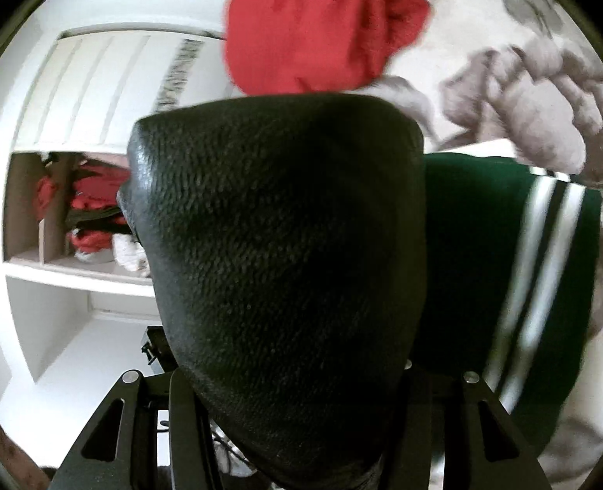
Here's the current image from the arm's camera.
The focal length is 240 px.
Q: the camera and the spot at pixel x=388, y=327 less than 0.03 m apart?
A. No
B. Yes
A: A
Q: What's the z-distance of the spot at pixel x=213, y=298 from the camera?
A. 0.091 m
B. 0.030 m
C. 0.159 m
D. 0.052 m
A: D
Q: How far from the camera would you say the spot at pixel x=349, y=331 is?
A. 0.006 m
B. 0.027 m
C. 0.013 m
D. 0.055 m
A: D
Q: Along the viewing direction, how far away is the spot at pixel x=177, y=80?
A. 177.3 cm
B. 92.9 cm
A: B
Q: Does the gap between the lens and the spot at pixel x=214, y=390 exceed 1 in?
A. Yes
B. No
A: A
